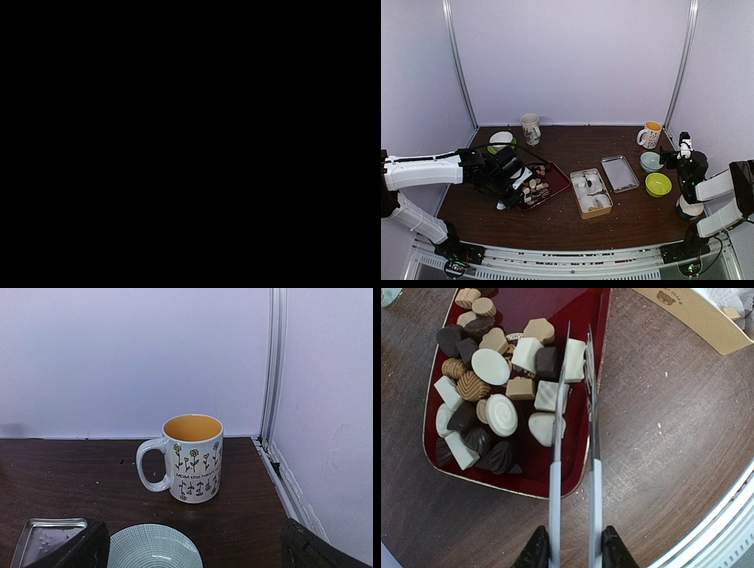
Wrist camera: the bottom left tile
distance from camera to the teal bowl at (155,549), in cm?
Its depth is about 20.8 cm.
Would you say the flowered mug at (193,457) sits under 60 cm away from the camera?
yes
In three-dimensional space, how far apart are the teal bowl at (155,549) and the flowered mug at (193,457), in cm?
Around 12.6 cm, point to point.
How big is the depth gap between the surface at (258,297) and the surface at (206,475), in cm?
Looks like 9.4 cm.
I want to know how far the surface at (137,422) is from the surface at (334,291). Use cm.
~50.3 cm
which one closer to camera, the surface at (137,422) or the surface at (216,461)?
The nearer one is the surface at (216,461).
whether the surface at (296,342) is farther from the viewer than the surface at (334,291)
yes
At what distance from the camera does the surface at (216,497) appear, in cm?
It's 32.1 cm away.
